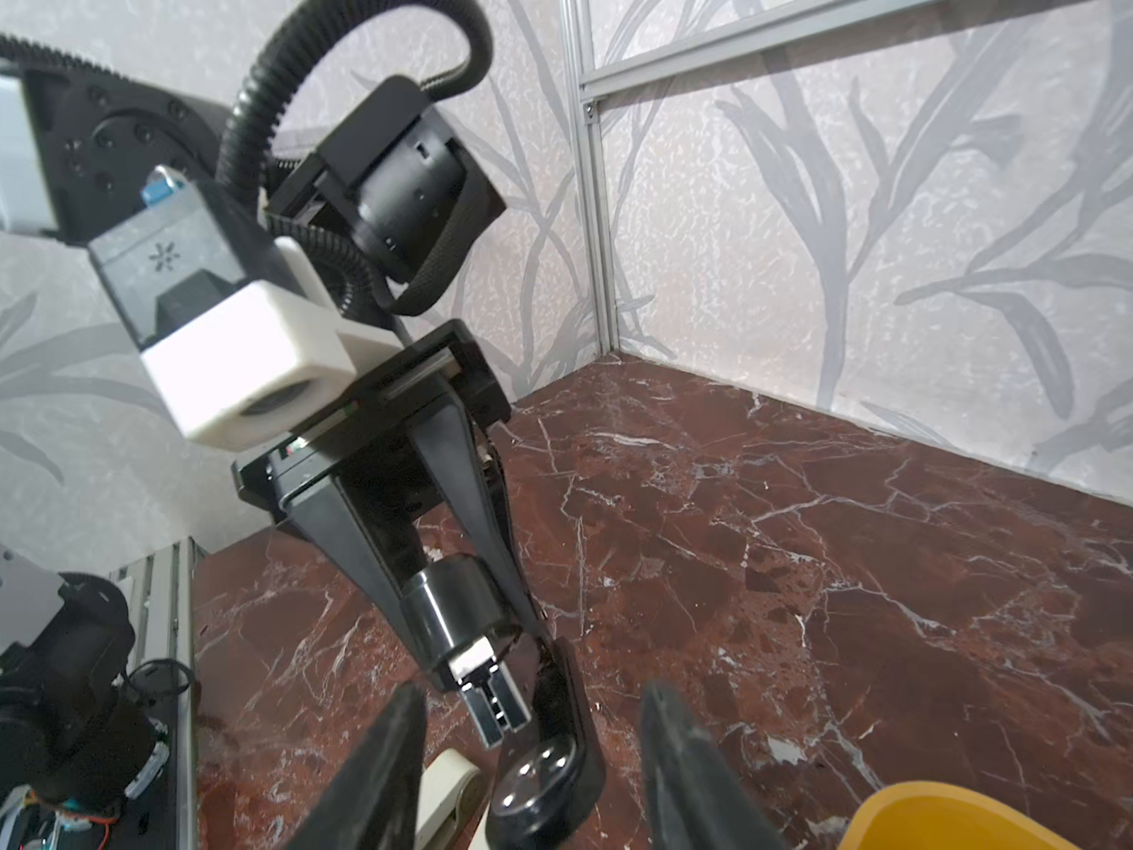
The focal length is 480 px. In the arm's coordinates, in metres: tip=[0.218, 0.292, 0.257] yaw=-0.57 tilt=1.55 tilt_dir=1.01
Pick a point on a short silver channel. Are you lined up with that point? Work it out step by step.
Short silver channel: at (490, 703)
Spot straight below the gripper: (559, 828)
Offset right in the picture ≈ -0.017 m
Offset up in the picture ≈ 0.026 m
Picture right, in the arm's axes = (cos(yaw), sin(yaw)) = (cos(-0.57), sin(-0.57)) = (0.842, -0.540)
Picture up, in the arm's axes = (-sin(yaw), cos(yaw)) = (0.540, 0.842)
Move = offset right × picture right + offset up × picture up = -0.017 × (0.842, -0.540) + 0.026 × (0.540, 0.842) = (0.000, 0.031) m
Target = tip + move = (0.218, 0.292) + (0.000, 0.031) = (0.218, 0.323) m
Length of the move = √(0.000² + 0.031²) = 0.031 m
Lined up (within 0.02 m)? 0.031 ≥ 0.02, so no
